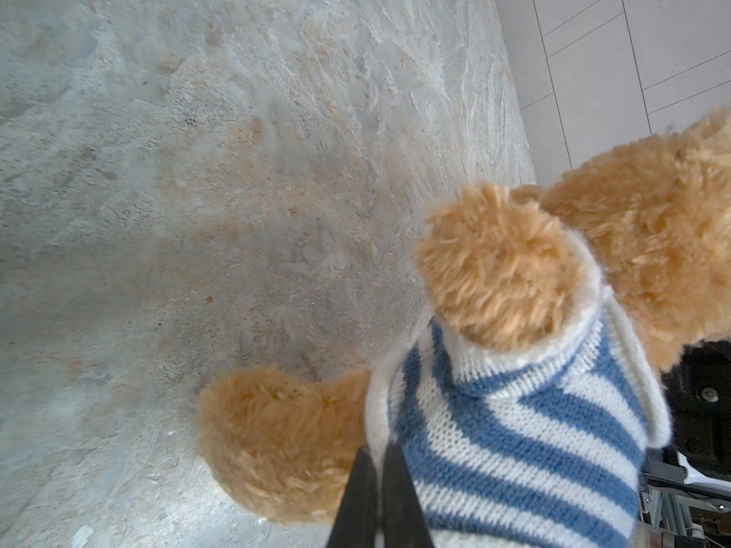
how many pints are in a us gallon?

there are 8 pints in a us gallon.

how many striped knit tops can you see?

just one

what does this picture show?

a close-up of a fuzzy tan plush toy wearing a blue and white striped knit top, by a gripper over a worn grey surface.

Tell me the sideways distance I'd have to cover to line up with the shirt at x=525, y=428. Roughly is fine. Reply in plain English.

The horizontal offset in the image from the tool tip to the shirt at x=525, y=428 is 4 cm right.

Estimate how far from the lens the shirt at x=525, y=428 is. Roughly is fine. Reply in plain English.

The distance from the camera to the shirt at x=525, y=428 is 9 cm.

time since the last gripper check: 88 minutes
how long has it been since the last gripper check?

88 minutes

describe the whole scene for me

a fuzzy golden-brown plush toy in a blue and white striped knit top is up close to the camera, with dark gripper tips at the bottom edge. behind it is a mottled grey surface with brownish stains. there are pale panels or tiles at the top right and some dark clutter at the lower right.

